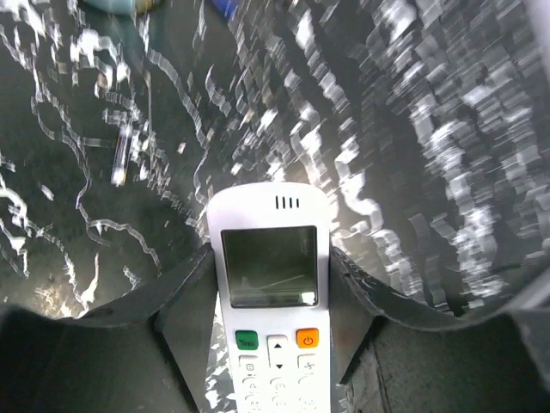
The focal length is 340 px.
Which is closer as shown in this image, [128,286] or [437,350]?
[437,350]

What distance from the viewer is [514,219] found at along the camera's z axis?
43.7cm

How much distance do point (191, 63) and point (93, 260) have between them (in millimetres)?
180

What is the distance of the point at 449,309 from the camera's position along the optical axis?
1.264 feet

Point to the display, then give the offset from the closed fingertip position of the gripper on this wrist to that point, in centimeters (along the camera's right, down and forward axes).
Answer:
(270, 268), offset (0.0, 0.3, -2.1)

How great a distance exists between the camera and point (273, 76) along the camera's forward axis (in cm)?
31.6

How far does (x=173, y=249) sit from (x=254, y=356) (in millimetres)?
156

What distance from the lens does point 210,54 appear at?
11.58 inches

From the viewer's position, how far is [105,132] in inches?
10.18

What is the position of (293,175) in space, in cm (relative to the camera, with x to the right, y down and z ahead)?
(1.6, -3.3, 31.8)

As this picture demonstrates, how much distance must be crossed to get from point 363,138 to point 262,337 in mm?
268

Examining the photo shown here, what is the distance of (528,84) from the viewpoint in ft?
1.525

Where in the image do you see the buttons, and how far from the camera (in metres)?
(276, 340), 0.137 metres

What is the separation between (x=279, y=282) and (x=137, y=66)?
232 mm

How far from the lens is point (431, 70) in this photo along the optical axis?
395 mm

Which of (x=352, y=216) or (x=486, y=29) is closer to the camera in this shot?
(x=352, y=216)

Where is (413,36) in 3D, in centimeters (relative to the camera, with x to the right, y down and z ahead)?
(16.1, -20.2, 38.8)

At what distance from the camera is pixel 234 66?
0.990 ft

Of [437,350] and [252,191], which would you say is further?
[252,191]

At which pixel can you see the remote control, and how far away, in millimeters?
(270, 292), 130 millimeters
